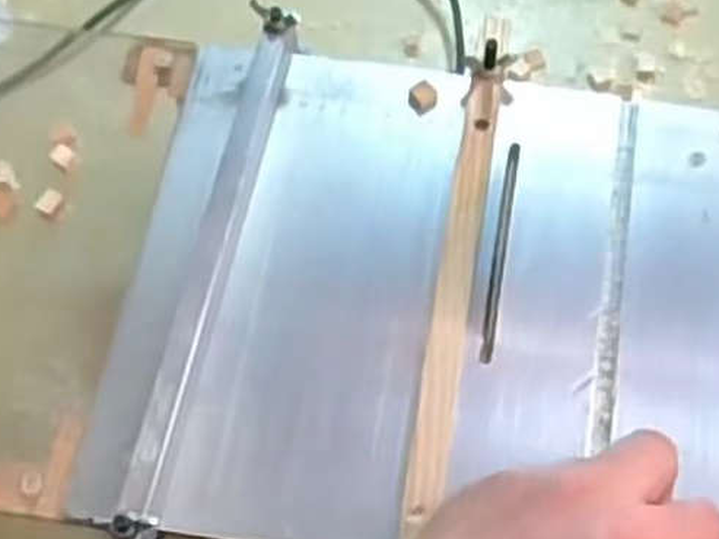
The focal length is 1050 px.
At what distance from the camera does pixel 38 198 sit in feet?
1.555

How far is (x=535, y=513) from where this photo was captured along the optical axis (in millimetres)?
323

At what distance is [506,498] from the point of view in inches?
13.13

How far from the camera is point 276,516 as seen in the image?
1.339 feet

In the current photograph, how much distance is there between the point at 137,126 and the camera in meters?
0.498

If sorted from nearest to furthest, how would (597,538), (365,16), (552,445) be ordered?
(597,538) → (552,445) → (365,16)

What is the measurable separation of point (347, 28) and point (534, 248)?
23.1 cm

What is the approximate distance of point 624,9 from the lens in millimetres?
621

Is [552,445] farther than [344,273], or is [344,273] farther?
[344,273]

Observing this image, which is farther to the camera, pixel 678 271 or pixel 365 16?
pixel 365 16

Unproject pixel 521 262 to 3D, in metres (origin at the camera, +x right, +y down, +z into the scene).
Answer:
(0.071, -0.002, 0.450)

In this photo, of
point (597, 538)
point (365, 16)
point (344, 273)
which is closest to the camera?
point (597, 538)

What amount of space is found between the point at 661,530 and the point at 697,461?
0.097 meters

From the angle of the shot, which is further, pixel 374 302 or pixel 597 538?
pixel 374 302

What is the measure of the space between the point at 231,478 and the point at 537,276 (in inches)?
6.02

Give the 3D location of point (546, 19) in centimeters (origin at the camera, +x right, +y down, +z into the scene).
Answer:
(11.2, -14.7, 62.0)

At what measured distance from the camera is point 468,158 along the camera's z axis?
0.466m

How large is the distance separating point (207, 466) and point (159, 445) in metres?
0.021

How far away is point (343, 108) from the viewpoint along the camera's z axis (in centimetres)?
49.2

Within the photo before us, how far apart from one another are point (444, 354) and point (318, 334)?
5.5 centimetres

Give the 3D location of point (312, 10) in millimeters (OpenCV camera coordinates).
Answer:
(-25, -152, 635)

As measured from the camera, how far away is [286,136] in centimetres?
48.5

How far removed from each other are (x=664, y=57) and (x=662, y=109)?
13.9 cm
